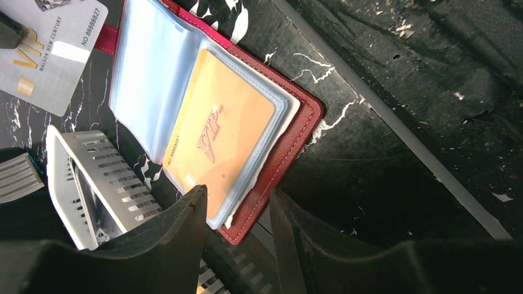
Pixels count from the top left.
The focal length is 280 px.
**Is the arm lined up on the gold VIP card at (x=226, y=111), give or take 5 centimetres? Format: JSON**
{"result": true}

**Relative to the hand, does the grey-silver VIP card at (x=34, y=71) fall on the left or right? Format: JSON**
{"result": "left"}

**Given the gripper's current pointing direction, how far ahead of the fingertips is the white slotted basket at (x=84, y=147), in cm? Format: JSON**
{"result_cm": 7.4}

